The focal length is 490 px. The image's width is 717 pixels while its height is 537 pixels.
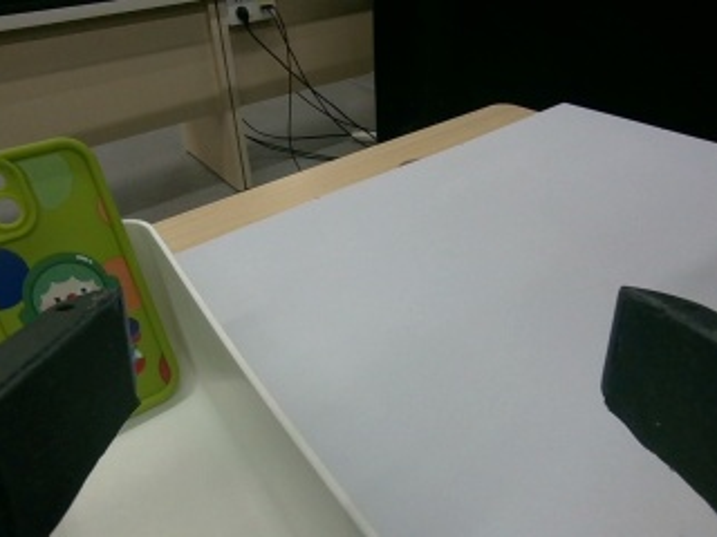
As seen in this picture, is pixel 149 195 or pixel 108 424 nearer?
pixel 108 424

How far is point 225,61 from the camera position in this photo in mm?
1591

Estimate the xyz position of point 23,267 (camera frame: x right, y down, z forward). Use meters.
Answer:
(-0.164, -0.001, 0.226)

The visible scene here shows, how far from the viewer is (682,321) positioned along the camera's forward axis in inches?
2.66

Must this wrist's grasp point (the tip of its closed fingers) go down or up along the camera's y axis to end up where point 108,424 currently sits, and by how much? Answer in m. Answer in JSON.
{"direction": "down", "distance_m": 0.018}

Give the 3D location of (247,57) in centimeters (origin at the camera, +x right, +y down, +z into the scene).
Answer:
(-38.1, -72.5, 163.7)

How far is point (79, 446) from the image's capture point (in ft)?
0.229

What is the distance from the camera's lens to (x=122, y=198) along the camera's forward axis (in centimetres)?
188.4

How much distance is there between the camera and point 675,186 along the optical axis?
1.572 feet

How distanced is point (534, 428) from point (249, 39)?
1.660m

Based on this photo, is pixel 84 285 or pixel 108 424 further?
pixel 84 285

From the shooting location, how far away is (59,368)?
66 mm

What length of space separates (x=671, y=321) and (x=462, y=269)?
1.019 feet

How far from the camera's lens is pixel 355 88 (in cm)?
266.5

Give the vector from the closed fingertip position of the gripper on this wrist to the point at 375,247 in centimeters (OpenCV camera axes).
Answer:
(1.1, -2.5, 28.8)

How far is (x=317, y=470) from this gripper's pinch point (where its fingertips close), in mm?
61

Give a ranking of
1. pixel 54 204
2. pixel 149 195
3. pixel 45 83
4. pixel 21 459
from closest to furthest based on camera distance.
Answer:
pixel 21 459, pixel 54 204, pixel 45 83, pixel 149 195

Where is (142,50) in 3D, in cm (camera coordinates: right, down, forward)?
(-66.0, -66.7, 143.5)

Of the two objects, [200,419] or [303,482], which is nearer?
[303,482]

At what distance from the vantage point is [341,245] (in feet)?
1.332

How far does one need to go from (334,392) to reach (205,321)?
4.21 inches

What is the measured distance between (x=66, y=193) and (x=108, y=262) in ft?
0.132

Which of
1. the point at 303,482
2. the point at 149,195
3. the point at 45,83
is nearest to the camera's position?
the point at 303,482

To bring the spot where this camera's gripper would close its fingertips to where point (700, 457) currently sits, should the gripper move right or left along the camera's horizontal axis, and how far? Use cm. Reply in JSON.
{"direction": "right", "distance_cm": 4.3}

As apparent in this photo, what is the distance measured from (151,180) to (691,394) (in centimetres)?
218.0

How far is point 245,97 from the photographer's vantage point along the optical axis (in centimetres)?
171.5

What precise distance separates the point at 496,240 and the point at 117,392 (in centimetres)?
36.5
